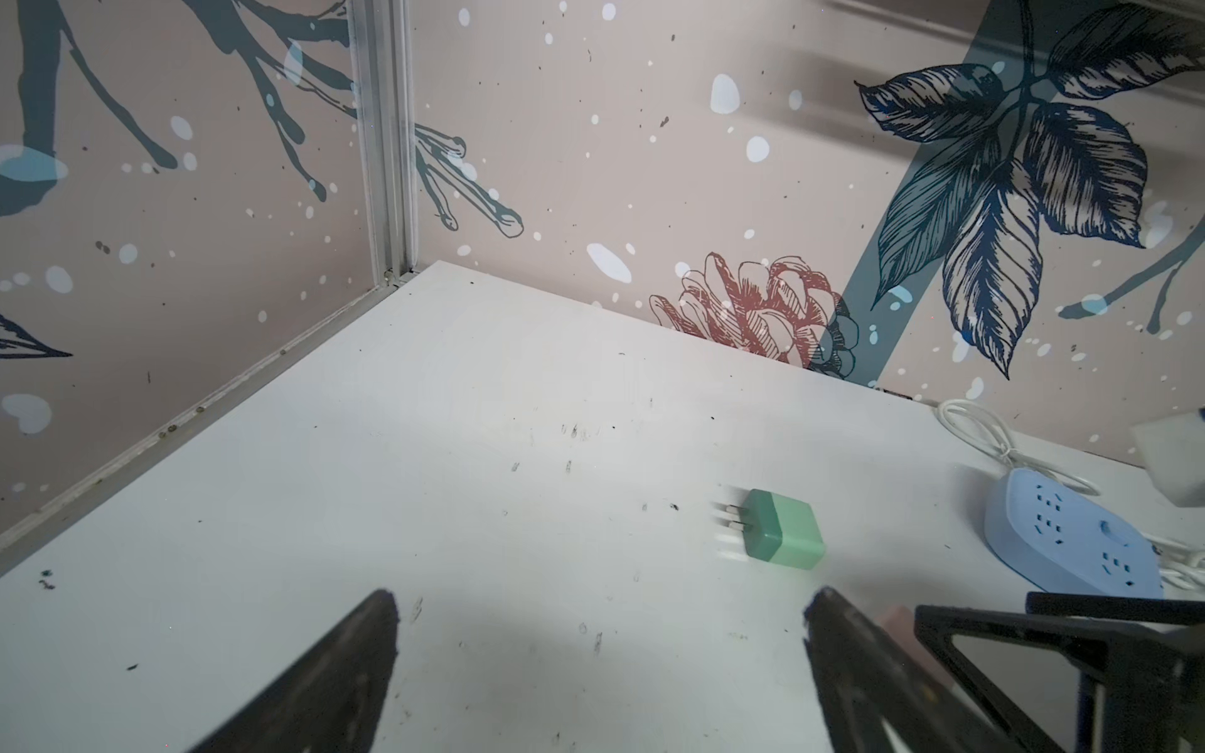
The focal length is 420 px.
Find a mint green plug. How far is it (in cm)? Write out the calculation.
Location: (784, 539)
Edges: (773, 563), (791, 498)
Size in the image = √((791 - 773)² + (563 - 498)²) = 67 px
Physical size ≈ 4.5 cm
Distance = focal length × physical size / size in the image = 420 × 4.5 / 67 = 28.2 cm
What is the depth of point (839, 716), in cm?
8.2
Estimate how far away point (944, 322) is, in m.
0.502
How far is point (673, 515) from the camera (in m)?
0.311
